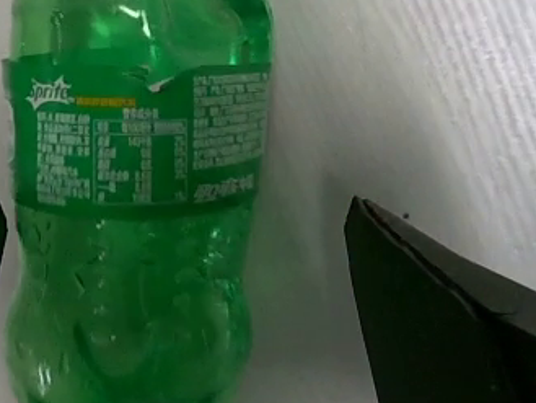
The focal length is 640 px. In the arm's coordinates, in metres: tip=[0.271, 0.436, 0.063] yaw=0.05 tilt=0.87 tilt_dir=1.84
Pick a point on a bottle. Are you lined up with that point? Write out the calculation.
Bottle: at (137, 67)
Spot straight below the gripper: (173, 214)
Gap right in the image ≈ -0.002 m
Gap up in the image ≈ 0.033 m
Image right, in the arm's axes = (cos(yaw), sin(yaw)) = (cos(0.05), sin(0.05)) = (0.999, 0.050)
Image up, in the arm's axes = (-sin(yaw), cos(yaw)) = (-0.050, 0.999)
Move = gap right × image right + gap up × image up = -0.002 × (0.999, 0.050) + 0.033 × (-0.050, 0.999) = (-0.004, 0.033) m
New position = tip + move = (0.271, 0.436) + (-0.004, 0.033) = (0.267, 0.469) m
Length of the move = √((-0.004)² + 0.033²) = 0.033 m
Lined up (within 0.02 m)? 0.033 ≥ 0.02, so no
